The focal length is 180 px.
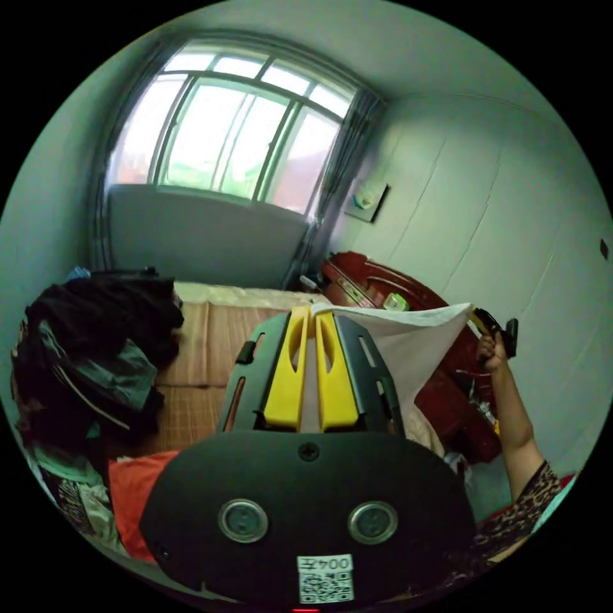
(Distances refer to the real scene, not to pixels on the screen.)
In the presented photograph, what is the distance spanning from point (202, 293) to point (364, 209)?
92.56 inches

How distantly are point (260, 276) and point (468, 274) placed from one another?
274.3 centimetres

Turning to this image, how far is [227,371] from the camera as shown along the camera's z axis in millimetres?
1027

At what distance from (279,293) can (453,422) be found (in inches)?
87.06

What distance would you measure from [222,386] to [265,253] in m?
2.169

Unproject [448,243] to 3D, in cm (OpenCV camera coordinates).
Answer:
(138.3, -67.7, 137.5)

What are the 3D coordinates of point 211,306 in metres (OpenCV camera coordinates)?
(-0.863, -0.055, 1.464)

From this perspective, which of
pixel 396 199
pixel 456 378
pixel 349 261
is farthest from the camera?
pixel 349 261

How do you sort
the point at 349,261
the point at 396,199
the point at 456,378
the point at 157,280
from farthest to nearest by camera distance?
the point at 349,261, the point at 396,199, the point at 456,378, the point at 157,280

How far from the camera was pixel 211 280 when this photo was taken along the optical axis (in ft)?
7.915

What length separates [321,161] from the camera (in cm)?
225.4

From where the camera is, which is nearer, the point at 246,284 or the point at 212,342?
the point at 212,342

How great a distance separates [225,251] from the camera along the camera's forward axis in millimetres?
2312

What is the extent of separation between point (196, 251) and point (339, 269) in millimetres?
1999

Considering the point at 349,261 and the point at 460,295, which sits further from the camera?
the point at 349,261

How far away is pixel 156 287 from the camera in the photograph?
913 mm

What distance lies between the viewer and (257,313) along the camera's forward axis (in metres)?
1.669

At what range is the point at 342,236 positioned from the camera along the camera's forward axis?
2.672 meters

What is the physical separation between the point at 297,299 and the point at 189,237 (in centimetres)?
167.4

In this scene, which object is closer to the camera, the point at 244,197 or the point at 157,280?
the point at 157,280

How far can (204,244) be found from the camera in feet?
6.909

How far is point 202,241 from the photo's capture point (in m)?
2.071

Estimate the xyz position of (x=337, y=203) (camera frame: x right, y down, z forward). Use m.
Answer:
(0.476, -1.770, 2.597)
